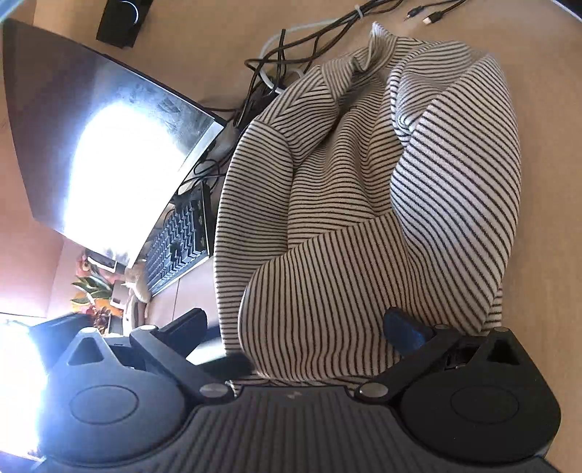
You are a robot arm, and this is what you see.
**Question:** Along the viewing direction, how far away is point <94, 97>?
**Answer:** It's about 246 millimetres away.

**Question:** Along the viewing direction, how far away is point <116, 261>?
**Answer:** It's about 706 millimetres away.

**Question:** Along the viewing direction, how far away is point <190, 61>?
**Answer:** It's about 377 millimetres away.

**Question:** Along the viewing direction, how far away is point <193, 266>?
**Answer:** It's about 461 millimetres away.

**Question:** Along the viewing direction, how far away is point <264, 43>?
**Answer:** It's about 352 millimetres away.

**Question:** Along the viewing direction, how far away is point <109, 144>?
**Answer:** It's about 320 millimetres away.

